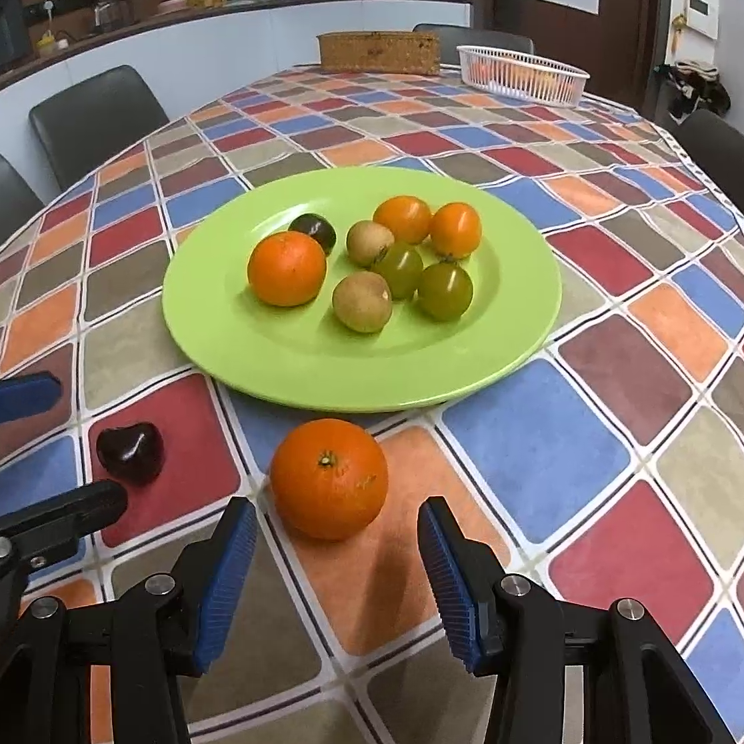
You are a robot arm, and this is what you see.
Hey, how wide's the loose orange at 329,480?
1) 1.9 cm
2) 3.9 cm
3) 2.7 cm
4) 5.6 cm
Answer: 2) 3.9 cm
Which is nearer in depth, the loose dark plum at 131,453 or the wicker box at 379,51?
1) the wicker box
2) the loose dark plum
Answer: 2) the loose dark plum
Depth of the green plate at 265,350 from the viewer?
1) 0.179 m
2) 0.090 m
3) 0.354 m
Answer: 1) 0.179 m
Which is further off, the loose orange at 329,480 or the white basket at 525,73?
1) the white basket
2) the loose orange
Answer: 1) the white basket
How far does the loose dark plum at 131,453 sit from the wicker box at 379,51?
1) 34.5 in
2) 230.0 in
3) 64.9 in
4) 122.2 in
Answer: 1) 34.5 in
